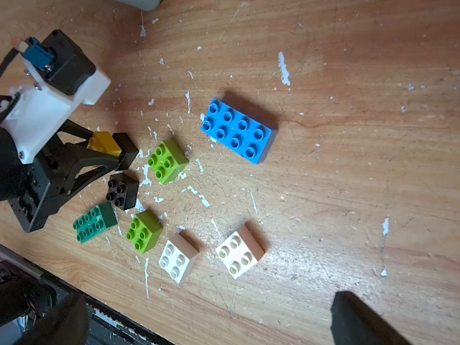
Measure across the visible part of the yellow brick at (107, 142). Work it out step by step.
Physical span ≈ 3.3 cm
Edges: (91, 138), (119, 146)
Apparent span = sqrt((119 - 91)^2 + (146 - 138)^2) = 29 px
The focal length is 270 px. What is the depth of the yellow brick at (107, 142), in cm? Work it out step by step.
Distance = focal length * physical span / apparent span = 270 * 3.3 / 29 = 30.7 cm
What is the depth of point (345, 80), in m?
0.21
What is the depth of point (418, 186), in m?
0.19
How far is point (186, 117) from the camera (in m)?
0.29
